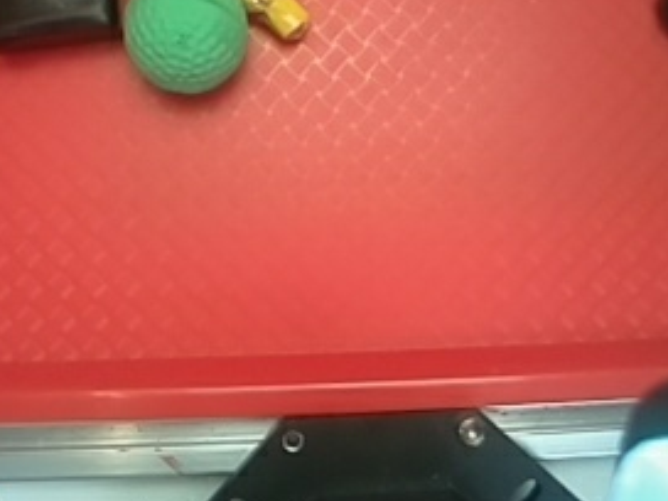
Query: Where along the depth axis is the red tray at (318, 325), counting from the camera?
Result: 0.28 m
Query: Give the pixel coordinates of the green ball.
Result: (187, 30)
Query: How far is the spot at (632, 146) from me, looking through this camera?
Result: 0.29 m
